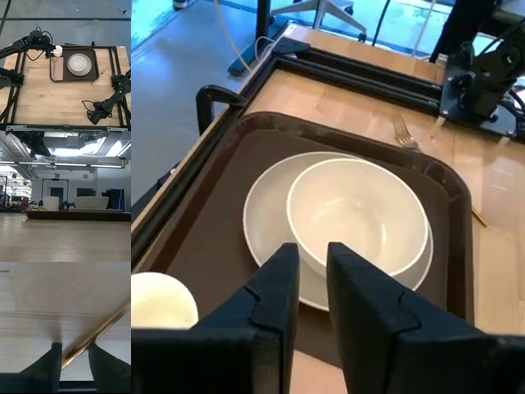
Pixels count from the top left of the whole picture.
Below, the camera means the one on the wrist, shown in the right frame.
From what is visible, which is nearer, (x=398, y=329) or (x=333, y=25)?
(x=398, y=329)

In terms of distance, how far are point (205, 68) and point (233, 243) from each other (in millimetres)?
1884

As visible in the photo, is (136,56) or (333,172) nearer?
(333,172)

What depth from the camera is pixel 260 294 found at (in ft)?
0.233

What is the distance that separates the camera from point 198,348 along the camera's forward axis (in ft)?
0.110

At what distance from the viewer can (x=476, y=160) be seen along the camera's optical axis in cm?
61.0

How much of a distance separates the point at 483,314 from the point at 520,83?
0.527 m

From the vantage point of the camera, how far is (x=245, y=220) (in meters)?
0.408

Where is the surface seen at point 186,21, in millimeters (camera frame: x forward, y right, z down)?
(2273, -956, -1190)

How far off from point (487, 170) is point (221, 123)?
0.420 metres

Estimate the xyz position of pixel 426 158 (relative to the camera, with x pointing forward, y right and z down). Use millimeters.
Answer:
(557, 141, -58)

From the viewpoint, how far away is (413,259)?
1.211ft

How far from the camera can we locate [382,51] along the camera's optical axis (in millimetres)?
750

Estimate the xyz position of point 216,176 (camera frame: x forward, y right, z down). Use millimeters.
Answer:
(470, -153, -28)

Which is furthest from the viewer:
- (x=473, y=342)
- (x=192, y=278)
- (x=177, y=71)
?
(x=177, y=71)

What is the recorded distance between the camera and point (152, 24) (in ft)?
7.147

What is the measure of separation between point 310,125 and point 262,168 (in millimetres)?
108

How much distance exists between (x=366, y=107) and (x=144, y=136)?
133.9cm

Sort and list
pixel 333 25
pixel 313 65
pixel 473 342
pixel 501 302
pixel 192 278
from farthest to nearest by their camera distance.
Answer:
pixel 333 25
pixel 313 65
pixel 501 302
pixel 192 278
pixel 473 342

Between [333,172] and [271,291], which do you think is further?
[333,172]

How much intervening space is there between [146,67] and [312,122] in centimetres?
180.3

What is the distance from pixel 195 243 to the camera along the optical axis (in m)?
0.405

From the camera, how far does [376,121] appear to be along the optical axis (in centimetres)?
62.1
